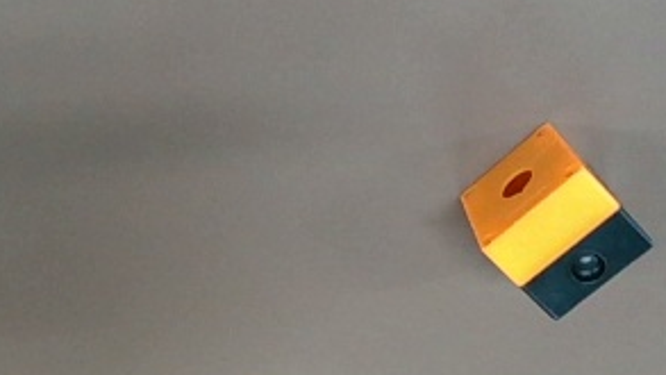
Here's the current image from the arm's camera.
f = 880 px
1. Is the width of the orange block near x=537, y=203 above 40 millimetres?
Yes
